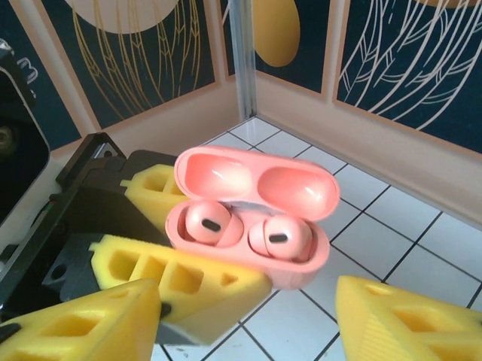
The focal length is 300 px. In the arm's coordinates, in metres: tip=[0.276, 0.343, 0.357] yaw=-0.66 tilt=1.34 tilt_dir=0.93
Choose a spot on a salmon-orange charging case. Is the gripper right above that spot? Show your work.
Salmon-orange charging case: at (249, 226)
Spot straight below the gripper: below the image
Error right in the image ≈ 0.002 m
Error up in the image ≈ 0.023 m
Image right, in the arm's axes = (cos(yaw), sin(yaw)) = (cos(-0.66), sin(-0.66)) = (0.790, -0.613)
Image up, in the arm's axes = (-sin(yaw), cos(yaw)) = (0.613, 0.790)
Move = error right × image right + error up × image up = 0.002 × (0.790, -0.613) + 0.023 × (0.613, 0.790) = (0.016, 0.017) m
New position = tip + move = (0.276, 0.343) + (0.016, 0.017) = (0.292, 0.360) m
Distance to move = √(0.016² + 0.017²) = 0.023 m
Lined up (within 0.02 m)? 0.023 ≥ 0.02, so no
